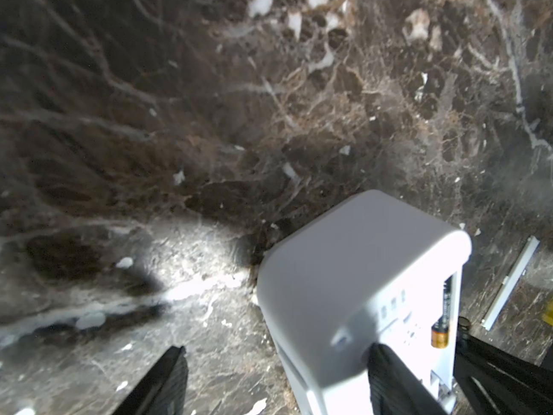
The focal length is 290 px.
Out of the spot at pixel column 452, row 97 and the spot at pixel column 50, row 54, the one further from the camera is the spot at pixel column 452, row 97.
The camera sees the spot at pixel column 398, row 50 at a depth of twelve centimetres.
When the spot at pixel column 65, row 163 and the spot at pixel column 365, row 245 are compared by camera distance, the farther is the spot at pixel column 365, row 245.
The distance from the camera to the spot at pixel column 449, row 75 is fourteen centimetres.
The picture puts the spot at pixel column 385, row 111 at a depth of thirteen centimetres.
